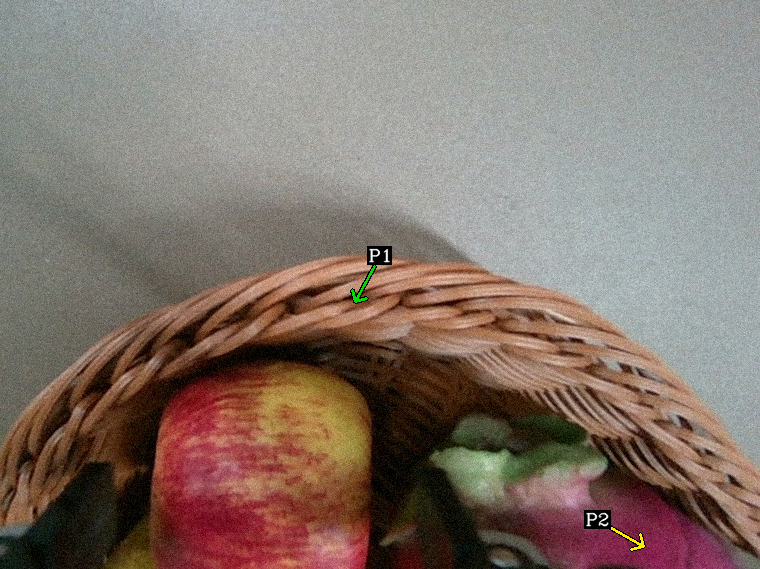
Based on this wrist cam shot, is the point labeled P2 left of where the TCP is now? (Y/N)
N.
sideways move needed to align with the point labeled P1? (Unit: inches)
Seen from the wrist camera, the point labeled P1 is offset from the fingertips by 0.9 inches right.
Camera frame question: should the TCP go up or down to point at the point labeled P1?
For the fingers to point right at the point labeled P1, the wrist-cam view says move up.
